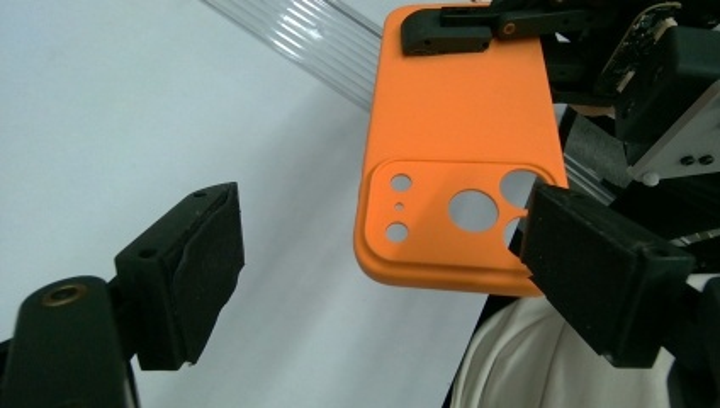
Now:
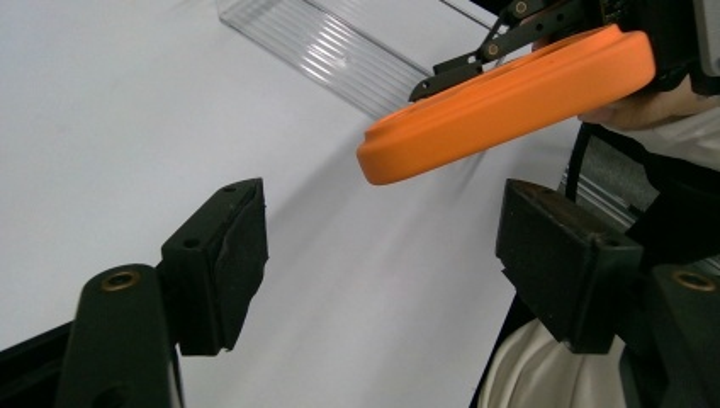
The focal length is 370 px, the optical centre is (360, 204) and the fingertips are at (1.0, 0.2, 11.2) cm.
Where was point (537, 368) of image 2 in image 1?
[512, 354]
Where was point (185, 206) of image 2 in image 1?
[141, 198]
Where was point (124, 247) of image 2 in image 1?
[78, 246]
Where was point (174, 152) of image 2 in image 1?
[124, 136]
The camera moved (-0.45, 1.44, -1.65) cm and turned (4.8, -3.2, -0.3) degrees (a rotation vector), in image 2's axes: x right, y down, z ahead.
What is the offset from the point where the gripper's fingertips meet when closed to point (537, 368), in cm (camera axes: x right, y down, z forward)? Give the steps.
Match in image 1: (512, 354)
Lens distortion: small
Corrected for the turn = (512, 354) rotated by (-4.8, 3.2, 0.3) degrees = (542, 397)
Shift in y = 397 - 368 = 29 px
Pixels from centre = 397 - 204 = 193 px
Depth = (focal length · move down - pixels from centre · move ahead) / shift = (370 · 1.44 - 193 · (-1.65)) / 29 = (532.8 - (-318.45)) / 29 = 851.25 / 29 = 29.4 cm
Right of the camera ≈ 14.2 cm
Down from the camera ≈ 13.1 cm
Offset = (right, down, depth) - fingertips = (14.2, 13.1, 29.4) - (1.0, 0.2, 11.2) = (13.2, 12.9, 18.2) cm
Is that point where the fingertips would close? no
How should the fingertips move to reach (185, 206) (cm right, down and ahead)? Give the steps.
Match in image 1: (141, 198)
Lens distortion: small
Corrected for the turn = (141, 198) rotated by (-4.8, 3.2, 0.3) degrees = (168, 228)
Shift in y = 228 - 206 = 22 px
Pixels from centre = 228 - 204 = 24 px
Depth = (focal length · move down - pixels from centre · move ahead) / shift = (370 · 1.44 - 24 · (-1.65)) / 22 = (532.8 - (-39.6)) / 22 = 572.4 / 22 = 26.0 cm
Right of the camera = (x - centre x) · depth / focal length = (185 - 360) · 26.0 / 370 = -12.3 cm
Down from the camera = (y - centre y) · depth / focal length = (206 - 204) · 26.0 / 370 = 0.1 cm
Offset = (right, down, depth) - fingertips = (-12.3, 0.1, 26.0) - (1.0, 0.2, 11.2) = (-13.3, -0.1, 14.8) cm
Is that point where the fingertips would close? no
